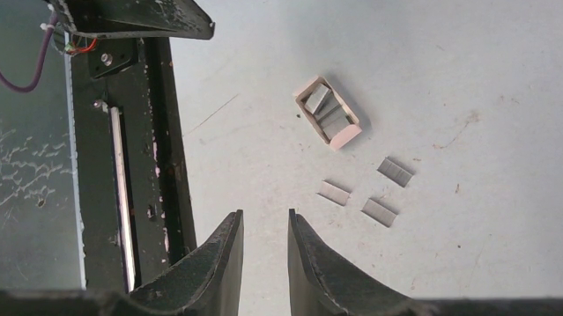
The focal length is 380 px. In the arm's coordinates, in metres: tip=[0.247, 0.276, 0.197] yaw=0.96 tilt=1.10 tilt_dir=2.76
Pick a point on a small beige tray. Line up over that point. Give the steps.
Small beige tray: at (351, 129)
Spot straight below the gripper: (355, 229)
Gap right in the image ≈ 0.004 m
Gap up in the image ≈ 0.082 m
Image right, in the arm's axes = (cos(yaw), sin(yaw)) = (cos(0.96), sin(0.96)) = (0.574, 0.819)
Image up, in the arm's axes = (-sin(yaw), cos(yaw)) = (-0.819, 0.574)
Move = gap right · image right + gap up · image up = 0.004 · (0.574, 0.819) + 0.082 · (-0.819, 0.574) = (-0.065, 0.050) m
Target = tip + move = (0.247, 0.276) + (-0.065, 0.050) = (0.182, 0.326) m
Length of the move = √((-0.065)² + 0.050²) = 0.082 m
Lined up to begin with (within 0.02 m)? 0.082 ≥ 0.02, so no
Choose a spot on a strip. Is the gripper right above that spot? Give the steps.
Strip: at (375, 210)
Spot straight below the gripper: (355, 229)
Gap right in the image ≈ 0.017 m
Gap up in the image ≈ 0.016 m
Image right, in the arm's axes = (cos(yaw), sin(yaw)) = (cos(0.96), sin(0.96)) = (0.574, 0.819)
Image up, in the arm's axes = (-sin(yaw), cos(yaw)) = (-0.819, 0.574)
Move = gap right · image right + gap up · image up = 0.017 · (0.574, 0.819) + 0.016 · (-0.819, 0.574) = (-0.003, 0.023) m
Target = tip + move = (0.247, 0.276) + (-0.003, 0.023) = (0.244, 0.299) m
Length of the move = √((-0.003)² + 0.023²) = 0.023 m
Lined up (within 0.02 m)? 0.023 ≥ 0.02, so no
